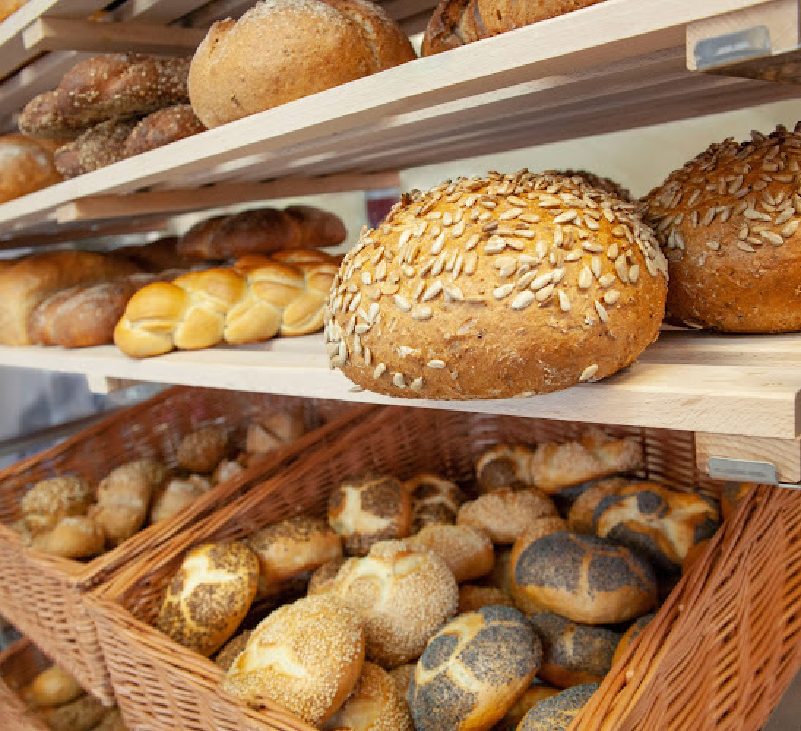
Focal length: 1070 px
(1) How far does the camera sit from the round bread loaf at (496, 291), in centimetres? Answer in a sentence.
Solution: Looking through the camera, the round bread loaf at (496, 291) is about 66.6 centimetres away.
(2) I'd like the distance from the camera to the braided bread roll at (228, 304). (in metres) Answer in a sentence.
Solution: From the lens, the braided bread roll at (228, 304) is about 0.988 metres away.
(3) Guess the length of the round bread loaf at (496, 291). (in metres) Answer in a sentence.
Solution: The actual length of the round bread loaf at (496, 291) is close to 0.218 metres.
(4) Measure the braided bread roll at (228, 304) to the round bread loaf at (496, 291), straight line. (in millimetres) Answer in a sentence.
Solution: From the braided bread roll at (228, 304) to the round bread loaf at (496, 291) it is 388 millimetres.
